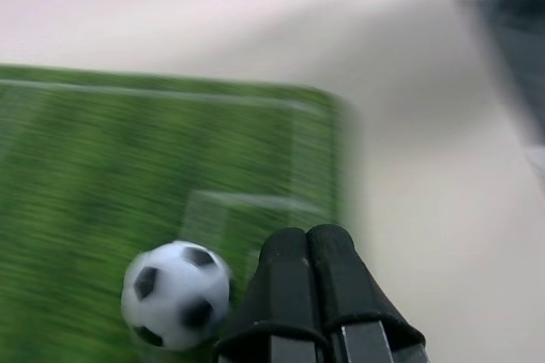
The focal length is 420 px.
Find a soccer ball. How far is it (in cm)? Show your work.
Pixel: (175, 293)
Opposite edges: (176, 241), (176, 349)
Size in the image = 349 − 241 = 108 px
Real size ≈ 2.4 cm
Depth = focal length × real size ÷ size in the image = 420 × 2.4 ÷ 108 = 9.3 cm
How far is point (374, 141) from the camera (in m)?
0.15
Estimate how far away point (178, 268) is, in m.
0.09
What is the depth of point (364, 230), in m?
0.12
